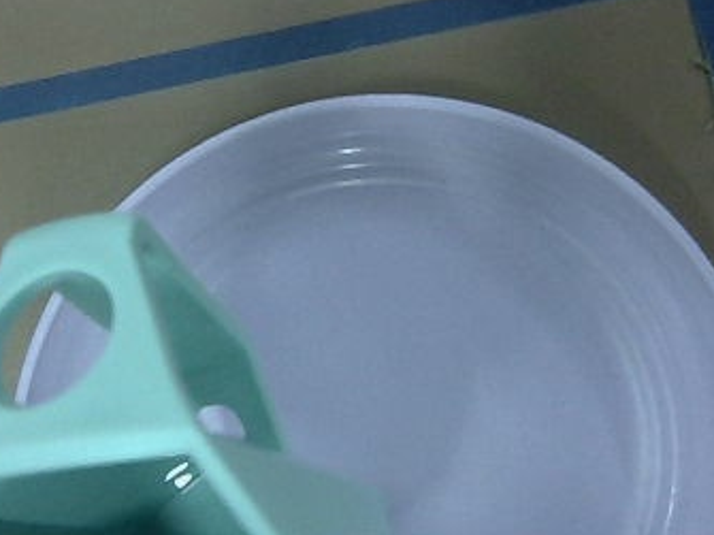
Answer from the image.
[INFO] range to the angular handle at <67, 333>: 0.263 m.
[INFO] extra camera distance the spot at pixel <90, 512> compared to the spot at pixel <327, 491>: 0.032 m.
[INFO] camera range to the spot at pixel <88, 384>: 0.139 m.
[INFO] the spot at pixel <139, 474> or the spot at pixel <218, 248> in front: The spot at pixel <139, 474>.
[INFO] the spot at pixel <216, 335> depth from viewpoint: 0.232 m.
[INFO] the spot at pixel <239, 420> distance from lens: 0.256 m.
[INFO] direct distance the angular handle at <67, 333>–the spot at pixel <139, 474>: 0.076 m.
